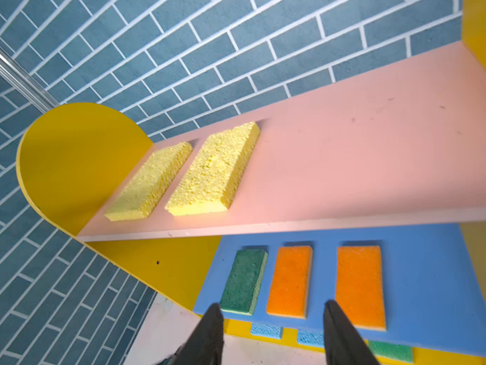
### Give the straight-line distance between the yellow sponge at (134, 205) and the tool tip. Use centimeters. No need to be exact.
About 25 cm straight-line.

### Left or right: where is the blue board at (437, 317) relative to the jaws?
My answer: right.

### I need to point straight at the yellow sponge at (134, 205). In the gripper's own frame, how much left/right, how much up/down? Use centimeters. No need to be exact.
It's 16 cm to the left and 7 cm down in the gripper's frame.

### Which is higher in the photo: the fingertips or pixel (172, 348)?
The fingertips are higher in the photo.

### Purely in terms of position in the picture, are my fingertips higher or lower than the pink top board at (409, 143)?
The fingertips are lower in the picture.

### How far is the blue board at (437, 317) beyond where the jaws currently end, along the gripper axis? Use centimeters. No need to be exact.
Around 14 cm to go.

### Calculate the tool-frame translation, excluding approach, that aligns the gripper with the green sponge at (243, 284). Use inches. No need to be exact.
To line the gripper up with the green sponge at (243, 284) in its own frame, it should move 2 in to the left and 12 in down.

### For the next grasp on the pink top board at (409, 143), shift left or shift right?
Should be right.

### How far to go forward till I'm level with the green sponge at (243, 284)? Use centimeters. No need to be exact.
27 cm ahead.

